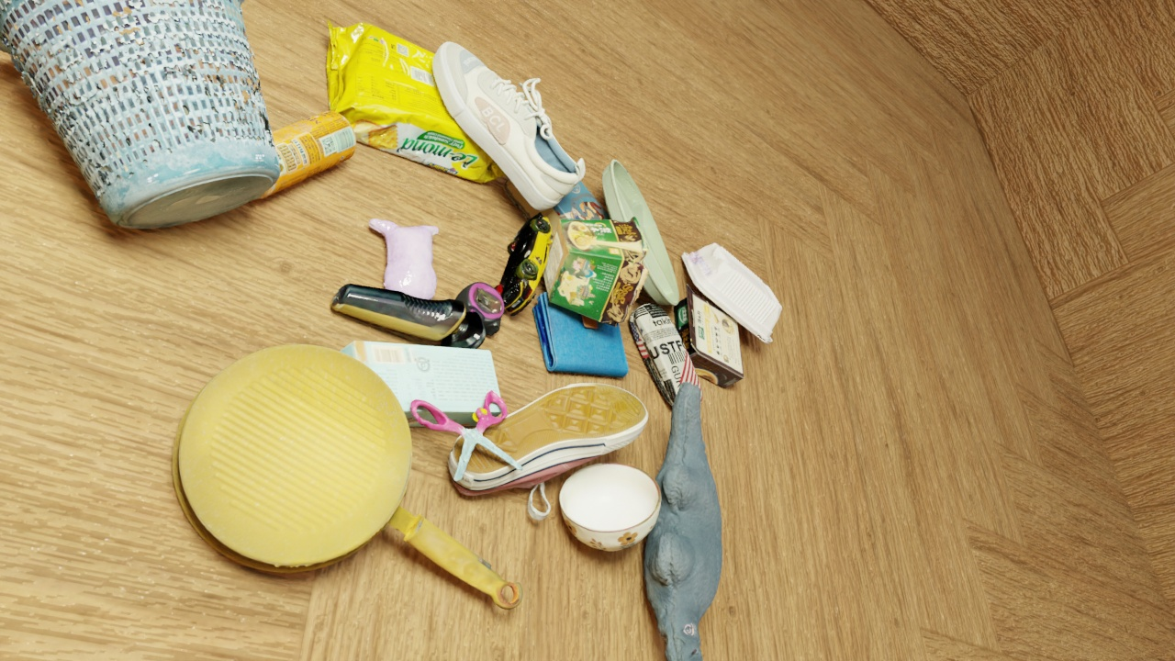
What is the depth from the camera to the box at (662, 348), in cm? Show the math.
Edges: (633, 310), (676, 396)
Real size parallel to the image plane: about 13.5 cm
Size in the image = sqrt((676 - 633)^2 + (396 - 310)^2) = 96 px
Focal length: about 840 px
Depth = focal length * real size / size in the image = 840 * 13.5 / 96 = 118.1 cm
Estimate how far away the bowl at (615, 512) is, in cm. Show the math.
Edges: (558, 505), (660, 505)
Real size parallel to the image plane: about 11.5 cm
Size in the image = 660 - 558 = 102 px
Depth = focal length * real size / size in the image = 840 * 11.5 / 102 = 94.7 cm
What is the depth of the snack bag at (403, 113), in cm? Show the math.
Edges: (329, 26), (501, 174)
Real size parallel to the image plane: about 29.0 cm
Size in the image = sqrt((501 - 329)^2 + (174 - 26)^2) = 227 px
Depth = focal length * real size / size in the image = 840 * 29.0 / 227 = 107.3 cm
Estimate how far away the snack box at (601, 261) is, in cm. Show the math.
Edges: (596, 219), (596, 322)
Real size parallel to the image plane: about 13.1 cm
Size in the image = 322 - 219 = 103 px
Depth = focal length * real size / size in the image = 840 * 13.1 / 103 = 106.8 cm
